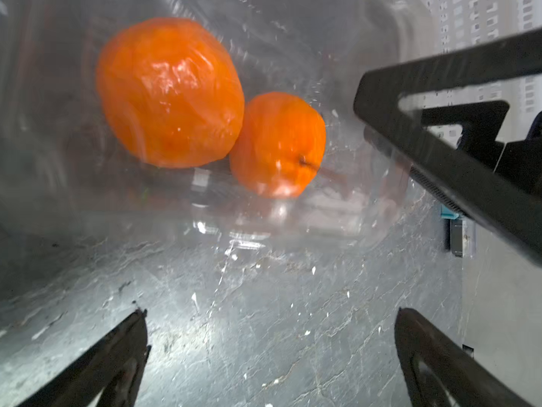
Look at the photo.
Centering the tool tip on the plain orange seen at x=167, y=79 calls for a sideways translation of 3.8 centimeters to the left.
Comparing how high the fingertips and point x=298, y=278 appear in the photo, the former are lower.
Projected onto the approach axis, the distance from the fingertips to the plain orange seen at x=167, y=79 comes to 3.5 centimeters.
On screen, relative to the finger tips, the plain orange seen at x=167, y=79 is higher.
